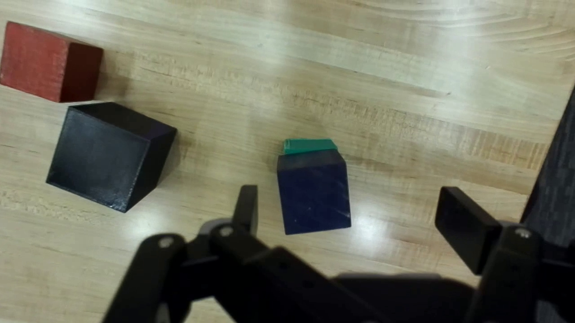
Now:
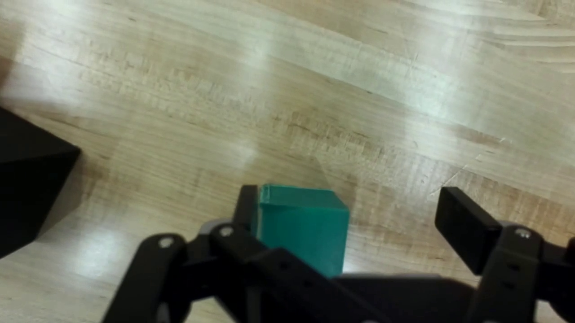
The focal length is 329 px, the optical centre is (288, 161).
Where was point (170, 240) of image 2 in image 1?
on the gripper
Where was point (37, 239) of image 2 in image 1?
[157, 187]
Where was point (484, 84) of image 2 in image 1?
[434, 56]
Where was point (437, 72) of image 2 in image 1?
[400, 52]
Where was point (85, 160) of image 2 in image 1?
[180, 135]
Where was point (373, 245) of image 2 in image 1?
[367, 172]
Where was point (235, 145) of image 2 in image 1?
[271, 116]
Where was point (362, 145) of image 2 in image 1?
[353, 107]
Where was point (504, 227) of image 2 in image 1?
on the gripper
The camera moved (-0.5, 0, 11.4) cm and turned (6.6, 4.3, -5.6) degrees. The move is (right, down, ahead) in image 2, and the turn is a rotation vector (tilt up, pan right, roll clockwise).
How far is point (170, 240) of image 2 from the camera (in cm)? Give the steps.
In image 1: it moves with the camera, so can't triangulate
Estimated depth ≈ 10.5 cm
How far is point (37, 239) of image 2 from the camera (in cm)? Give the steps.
In image 1: (157, 187)
Lens distortion: small
Without the rotation = (157, 187) rotated by (-6.6, -4.3, 5.6) degrees = (121, 212)
Parallax in x = 121 - 37 = 84 px
Pixels from centre = 121 - 288 = -167 px
Depth = (focal length * move right - pixels from centre * move ahead) / parallax = (329 * (-0.5) - (-167) * 11.4) / 84 = (-164.5 - (-1903.8)) / 84 = 1739.3 / 84 = 20.7 cm
